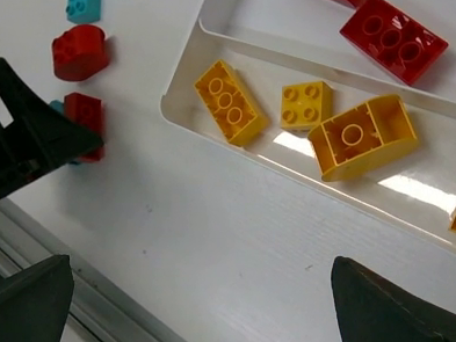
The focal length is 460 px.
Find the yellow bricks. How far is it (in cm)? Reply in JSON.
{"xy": [364, 135], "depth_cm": 27.4}
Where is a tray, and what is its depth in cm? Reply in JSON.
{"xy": [248, 145], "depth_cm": 36.4}
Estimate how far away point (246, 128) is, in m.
0.342
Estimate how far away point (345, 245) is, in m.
0.318
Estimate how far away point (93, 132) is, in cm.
43.8
